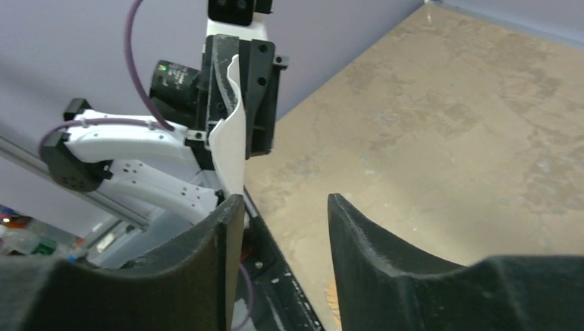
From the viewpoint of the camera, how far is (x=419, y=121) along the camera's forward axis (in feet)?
2.328

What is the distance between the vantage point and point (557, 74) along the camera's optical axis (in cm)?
62.4

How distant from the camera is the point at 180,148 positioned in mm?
431

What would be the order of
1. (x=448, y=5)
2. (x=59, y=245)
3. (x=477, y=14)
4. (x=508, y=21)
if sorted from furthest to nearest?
(x=59, y=245) > (x=448, y=5) > (x=477, y=14) > (x=508, y=21)

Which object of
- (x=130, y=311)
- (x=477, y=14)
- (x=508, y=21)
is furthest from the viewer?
(x=477, y=14)

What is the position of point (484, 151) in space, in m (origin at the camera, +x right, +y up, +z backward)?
(0.355, 0.026, -0.607)

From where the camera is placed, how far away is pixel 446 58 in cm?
77.0

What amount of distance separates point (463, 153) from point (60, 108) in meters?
0.830

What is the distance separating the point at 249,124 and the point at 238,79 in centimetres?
5.0

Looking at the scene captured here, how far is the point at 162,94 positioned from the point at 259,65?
13.4 centimetres

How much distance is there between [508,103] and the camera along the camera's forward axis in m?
0.637

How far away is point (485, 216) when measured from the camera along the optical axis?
0.546m

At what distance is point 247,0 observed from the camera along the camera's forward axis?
0.292 metres

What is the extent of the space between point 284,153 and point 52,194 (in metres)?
0.685

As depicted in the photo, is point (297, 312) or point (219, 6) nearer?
point (219, 6)

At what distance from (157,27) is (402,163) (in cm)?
58.6

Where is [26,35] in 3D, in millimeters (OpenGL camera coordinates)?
(-493, 241, -598)

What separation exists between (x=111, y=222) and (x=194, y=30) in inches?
26.73

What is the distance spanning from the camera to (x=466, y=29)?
2.586 feet

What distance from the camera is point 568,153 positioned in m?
0.540

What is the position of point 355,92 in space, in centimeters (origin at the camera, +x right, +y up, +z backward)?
(16.2, 18.8, -84.6)

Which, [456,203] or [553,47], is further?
[553,47]

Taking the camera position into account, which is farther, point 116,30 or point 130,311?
point 116,30
